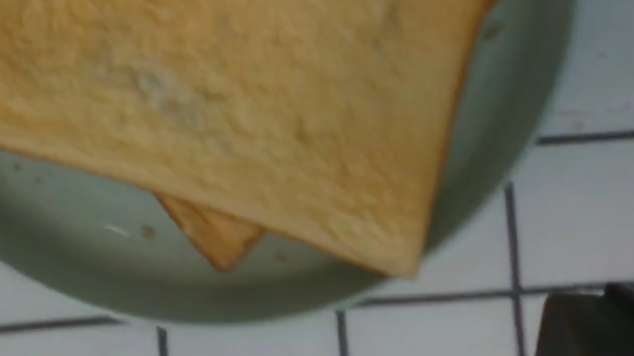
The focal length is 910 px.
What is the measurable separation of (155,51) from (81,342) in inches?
3.41

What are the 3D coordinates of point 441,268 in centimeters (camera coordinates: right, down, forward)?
(3.4, 2.5, 25.6)

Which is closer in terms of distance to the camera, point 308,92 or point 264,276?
point 308,92

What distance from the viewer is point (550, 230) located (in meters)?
0.260

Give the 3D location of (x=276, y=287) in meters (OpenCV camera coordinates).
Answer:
(-0.011, 0.029, 0.240)

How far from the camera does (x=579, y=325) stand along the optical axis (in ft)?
0.356

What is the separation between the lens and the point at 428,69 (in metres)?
0.216

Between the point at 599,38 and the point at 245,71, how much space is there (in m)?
0.109

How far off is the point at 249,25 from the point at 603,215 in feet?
0.383

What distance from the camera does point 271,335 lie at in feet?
0.823

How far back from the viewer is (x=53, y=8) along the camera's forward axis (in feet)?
0.679

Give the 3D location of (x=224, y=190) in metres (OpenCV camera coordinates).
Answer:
(-0.022, 0.003, 0.213)

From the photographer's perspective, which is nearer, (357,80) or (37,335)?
(357,80)

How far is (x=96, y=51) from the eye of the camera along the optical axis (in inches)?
8.15

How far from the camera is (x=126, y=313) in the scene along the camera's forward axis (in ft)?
0.737

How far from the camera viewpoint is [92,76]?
0.207 metres

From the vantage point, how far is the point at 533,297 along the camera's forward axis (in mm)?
260

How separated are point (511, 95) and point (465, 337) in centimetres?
6.8

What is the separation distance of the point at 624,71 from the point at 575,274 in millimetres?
58

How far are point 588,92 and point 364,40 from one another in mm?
80

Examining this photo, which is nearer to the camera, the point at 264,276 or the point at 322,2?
the point at 322,2
